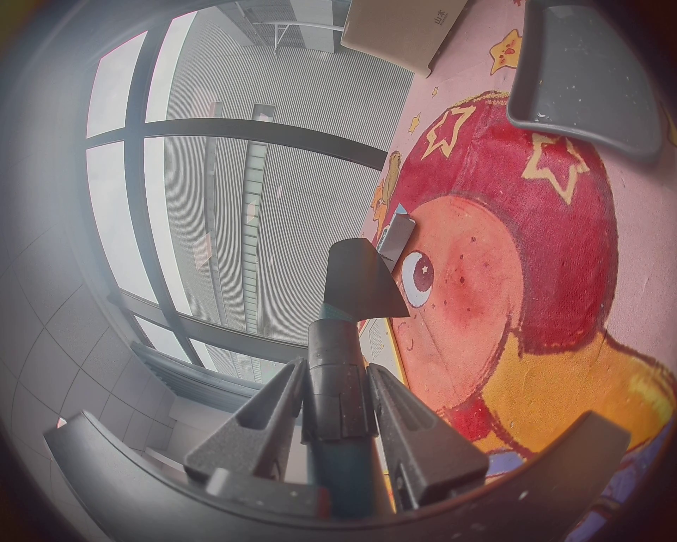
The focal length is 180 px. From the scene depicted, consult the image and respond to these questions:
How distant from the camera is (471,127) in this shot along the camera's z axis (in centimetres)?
11.9

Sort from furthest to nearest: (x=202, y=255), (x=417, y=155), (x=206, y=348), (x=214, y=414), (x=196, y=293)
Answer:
(x=214, y=414) > (x=206, y=348) > (x=196, y=293) > (x=202, y=255) > (x=417, y=155)

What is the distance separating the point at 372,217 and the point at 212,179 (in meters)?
0.790

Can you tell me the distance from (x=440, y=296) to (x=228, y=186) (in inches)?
36.75

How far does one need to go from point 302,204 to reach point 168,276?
1.116 meters

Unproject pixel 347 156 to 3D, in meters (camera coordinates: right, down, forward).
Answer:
(0.032, -0.396, 0.571)

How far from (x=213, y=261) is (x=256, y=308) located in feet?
1.392

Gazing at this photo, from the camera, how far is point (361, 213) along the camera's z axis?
32.62 inches

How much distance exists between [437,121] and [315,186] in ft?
2.111

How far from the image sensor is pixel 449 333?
12.2 centimetres

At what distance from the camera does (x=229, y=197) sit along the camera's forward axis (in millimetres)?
760

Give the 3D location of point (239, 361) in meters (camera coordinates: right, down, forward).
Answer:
(-0.963, 0.887, 1.568)

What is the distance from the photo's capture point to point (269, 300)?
3.738 ft

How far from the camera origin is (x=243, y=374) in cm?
174.7

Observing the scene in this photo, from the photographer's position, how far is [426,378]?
0.430 feet

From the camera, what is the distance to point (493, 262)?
0.097 m

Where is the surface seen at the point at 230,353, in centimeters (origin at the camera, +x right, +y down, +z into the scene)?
(-100.0, 76.7, 148.4)

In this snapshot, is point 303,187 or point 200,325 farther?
point 200,325

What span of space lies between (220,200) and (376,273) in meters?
0.930

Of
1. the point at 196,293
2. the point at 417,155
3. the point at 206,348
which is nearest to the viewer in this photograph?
the point at 417,155

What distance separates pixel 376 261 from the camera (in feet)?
0.505

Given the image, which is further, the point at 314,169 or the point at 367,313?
the point at 314,169

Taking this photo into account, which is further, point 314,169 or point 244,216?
point 244,216
